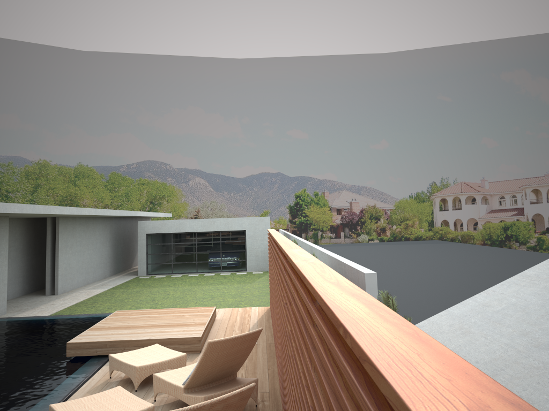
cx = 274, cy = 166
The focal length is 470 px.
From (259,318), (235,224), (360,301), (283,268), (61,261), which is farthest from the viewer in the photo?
(235,224)

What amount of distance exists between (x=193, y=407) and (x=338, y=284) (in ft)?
6.15

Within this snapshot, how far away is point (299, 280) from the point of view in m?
2.45

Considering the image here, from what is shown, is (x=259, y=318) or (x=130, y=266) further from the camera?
(x=130, y=266)

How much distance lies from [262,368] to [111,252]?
20236 mm

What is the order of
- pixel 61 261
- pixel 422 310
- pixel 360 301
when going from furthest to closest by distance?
pixel 61 261 > pixel 422 310 > pixel 360 301

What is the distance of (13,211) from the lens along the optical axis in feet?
39.6

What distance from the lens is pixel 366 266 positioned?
29.2 metres

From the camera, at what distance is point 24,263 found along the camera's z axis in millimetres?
18513

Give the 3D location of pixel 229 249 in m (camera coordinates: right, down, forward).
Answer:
(-2.31, 4.34, 24.48)

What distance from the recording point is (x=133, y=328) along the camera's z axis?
785cm

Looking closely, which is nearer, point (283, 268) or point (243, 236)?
point (283, 268)

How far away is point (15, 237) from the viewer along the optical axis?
58.8ft

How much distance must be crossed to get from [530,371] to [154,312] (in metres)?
6.53

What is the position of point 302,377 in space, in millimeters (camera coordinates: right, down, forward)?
(133, 1003, 2241)

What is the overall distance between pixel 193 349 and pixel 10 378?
2.43 meters

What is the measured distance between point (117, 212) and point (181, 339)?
14832mm

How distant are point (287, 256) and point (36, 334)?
7.64 metres

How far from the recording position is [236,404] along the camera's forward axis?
3289 millimetres

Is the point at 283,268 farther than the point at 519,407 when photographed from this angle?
Yes

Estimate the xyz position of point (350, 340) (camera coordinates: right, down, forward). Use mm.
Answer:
(155, 357, 968)

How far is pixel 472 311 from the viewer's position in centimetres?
1033

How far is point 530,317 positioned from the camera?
28.8ft
